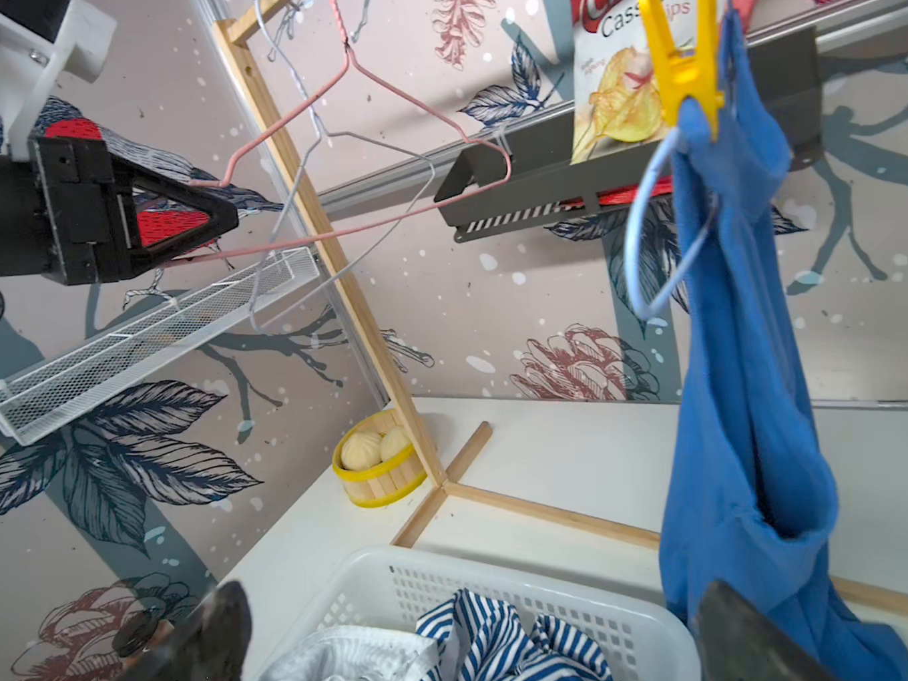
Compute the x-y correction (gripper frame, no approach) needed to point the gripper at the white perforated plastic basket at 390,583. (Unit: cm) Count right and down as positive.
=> -8.8, +33.9
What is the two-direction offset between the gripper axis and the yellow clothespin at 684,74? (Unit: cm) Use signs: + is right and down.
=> +6.9, -9.7
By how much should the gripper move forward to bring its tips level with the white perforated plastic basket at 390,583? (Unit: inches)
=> 10.3
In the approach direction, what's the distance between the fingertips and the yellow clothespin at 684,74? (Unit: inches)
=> 4.2
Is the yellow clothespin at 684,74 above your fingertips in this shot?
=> yes
